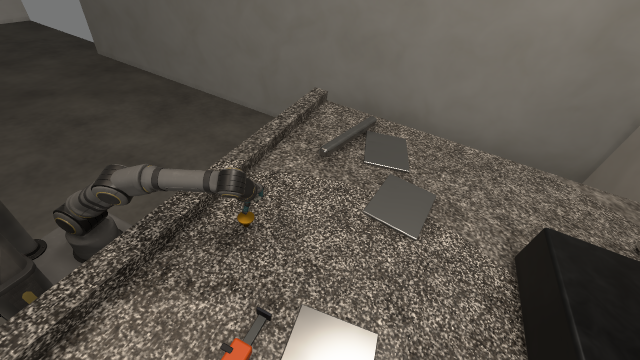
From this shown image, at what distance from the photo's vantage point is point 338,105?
1.774 meters

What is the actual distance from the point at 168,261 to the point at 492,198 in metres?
1.315

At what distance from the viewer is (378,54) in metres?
2.430

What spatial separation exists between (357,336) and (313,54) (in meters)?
2.505

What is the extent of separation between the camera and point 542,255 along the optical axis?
2.845 feet

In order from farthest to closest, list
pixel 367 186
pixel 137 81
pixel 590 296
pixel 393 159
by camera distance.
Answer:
1. pixel 137 81
2. pixel 393 159
3. pixel 367 186
4. pixel 590 296

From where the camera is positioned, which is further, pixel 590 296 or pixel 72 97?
pixel 72 97

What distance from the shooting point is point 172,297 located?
2.481 feet

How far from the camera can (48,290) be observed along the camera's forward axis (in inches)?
26.39

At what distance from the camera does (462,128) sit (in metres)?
2.490

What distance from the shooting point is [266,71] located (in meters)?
2.971

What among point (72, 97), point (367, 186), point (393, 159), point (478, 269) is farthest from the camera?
point (72, 97)

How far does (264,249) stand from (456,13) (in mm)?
2182

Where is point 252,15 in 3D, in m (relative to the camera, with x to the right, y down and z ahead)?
(-0.643, -1.568, 2.691)

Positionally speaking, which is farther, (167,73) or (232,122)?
(167,73)

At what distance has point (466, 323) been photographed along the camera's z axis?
81.7cm

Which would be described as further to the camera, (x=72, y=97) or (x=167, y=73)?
(x=167, y=73)

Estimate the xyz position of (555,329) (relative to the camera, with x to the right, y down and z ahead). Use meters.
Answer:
(0.587, 0.372, 0.703)

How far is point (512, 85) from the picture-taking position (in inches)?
85.19

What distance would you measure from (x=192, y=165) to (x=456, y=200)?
6.881 feet

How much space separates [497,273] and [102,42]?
493.5 cm

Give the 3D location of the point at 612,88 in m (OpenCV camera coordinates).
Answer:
(2.011, -0.629, 1.941)

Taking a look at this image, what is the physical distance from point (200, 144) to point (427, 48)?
2.160m
